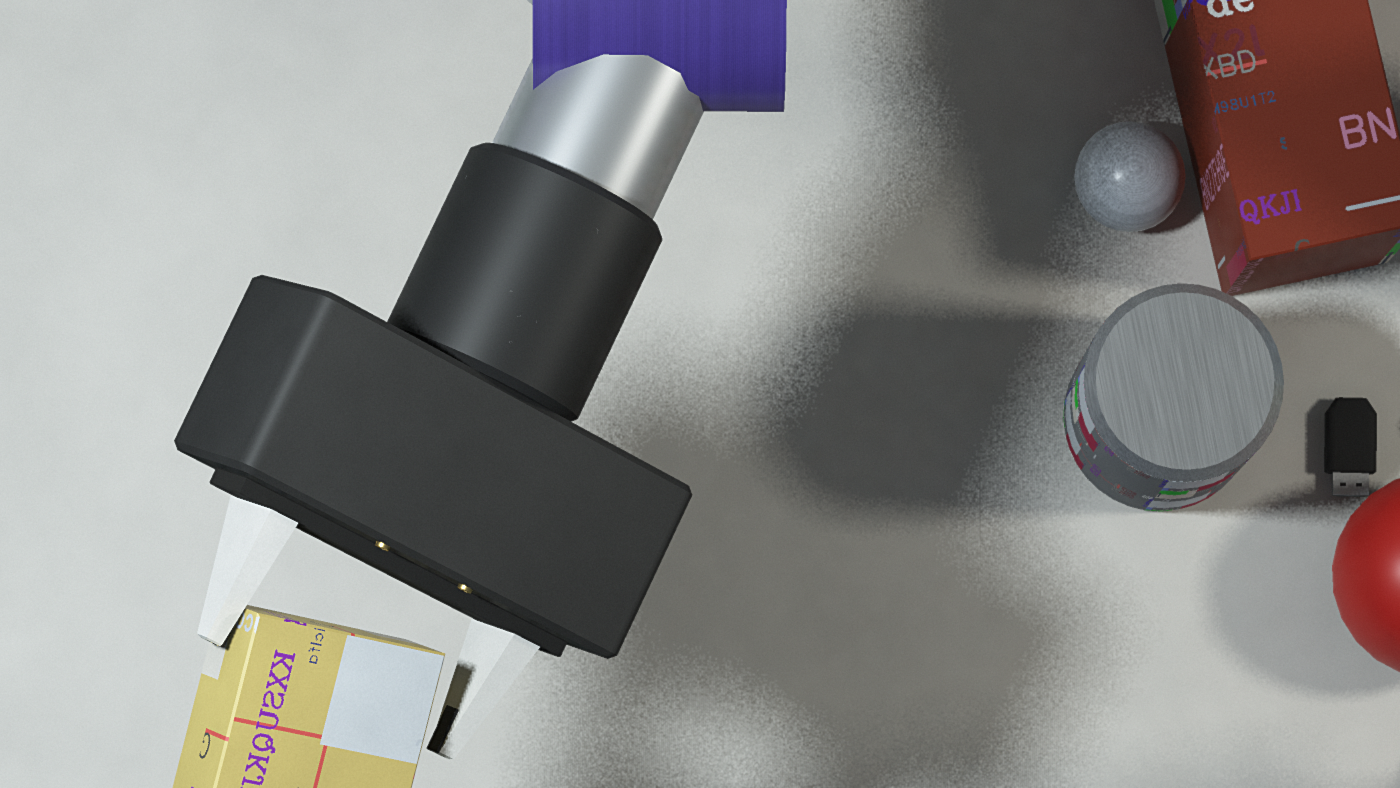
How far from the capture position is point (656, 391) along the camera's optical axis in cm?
208.2

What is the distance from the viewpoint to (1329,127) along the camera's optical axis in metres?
2.001

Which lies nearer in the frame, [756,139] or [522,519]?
[522,519]

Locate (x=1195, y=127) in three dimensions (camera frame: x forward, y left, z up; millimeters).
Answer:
(2063, -191, 103)

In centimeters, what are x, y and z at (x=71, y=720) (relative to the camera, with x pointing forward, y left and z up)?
(206.4, 24.3, -12.6)

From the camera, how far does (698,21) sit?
5.706 ft

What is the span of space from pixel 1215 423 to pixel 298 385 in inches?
16.60

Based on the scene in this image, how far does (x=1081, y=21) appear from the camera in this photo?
2.103 meters

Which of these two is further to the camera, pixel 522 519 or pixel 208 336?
pixel 208 336

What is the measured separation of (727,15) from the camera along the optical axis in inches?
68.45

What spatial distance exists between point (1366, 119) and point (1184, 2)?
82 mm

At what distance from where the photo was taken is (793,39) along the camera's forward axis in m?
2.101

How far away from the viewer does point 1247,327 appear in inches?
77.80

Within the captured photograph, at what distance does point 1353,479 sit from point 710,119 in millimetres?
287

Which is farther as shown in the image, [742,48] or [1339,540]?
[1339,540]

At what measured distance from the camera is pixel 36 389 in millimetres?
2080

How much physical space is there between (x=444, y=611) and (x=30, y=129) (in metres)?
0.250

